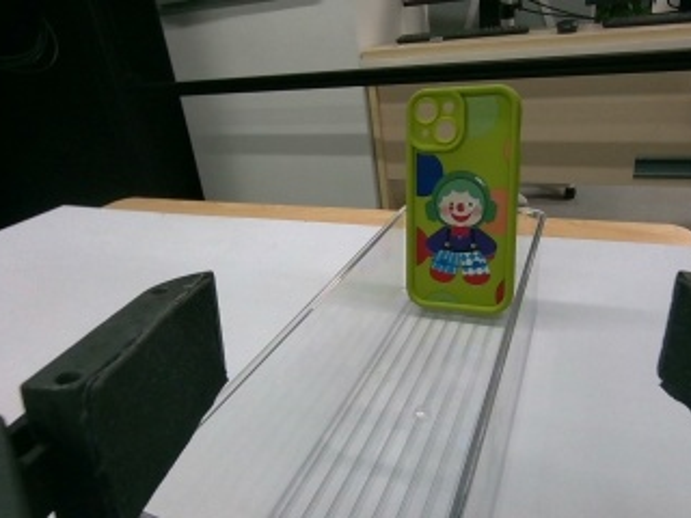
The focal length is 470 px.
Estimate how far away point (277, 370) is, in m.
0.21
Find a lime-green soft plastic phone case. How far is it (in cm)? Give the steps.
Location: (465, 117)
Edges: (463, 87), (463, 309)
Apparent span = 309 - 87 = 222 px
True span ≈ 14.8 cm
Depth = focal length * true span / apparent span = 470 * 14.8 / 222 = 31.3 cm
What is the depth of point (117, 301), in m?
0.40
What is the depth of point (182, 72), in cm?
168.7
